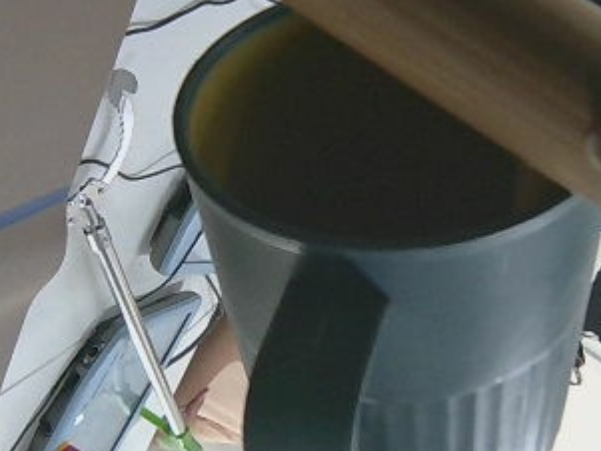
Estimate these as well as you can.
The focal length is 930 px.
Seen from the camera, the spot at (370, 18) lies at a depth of 5.4 inches.
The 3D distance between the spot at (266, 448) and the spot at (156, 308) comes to 39.5 inches.
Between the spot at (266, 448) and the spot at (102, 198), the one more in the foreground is the spot at (266, 448).
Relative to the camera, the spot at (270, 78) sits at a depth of 7.3 inches.
